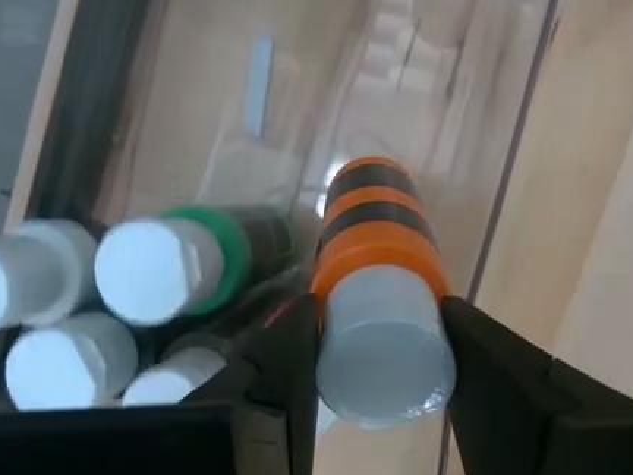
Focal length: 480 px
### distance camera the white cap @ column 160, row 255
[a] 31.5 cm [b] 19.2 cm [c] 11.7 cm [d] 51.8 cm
c

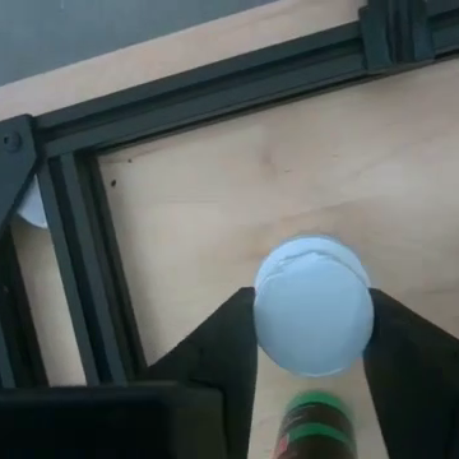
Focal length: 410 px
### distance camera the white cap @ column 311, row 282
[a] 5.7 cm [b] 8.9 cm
b

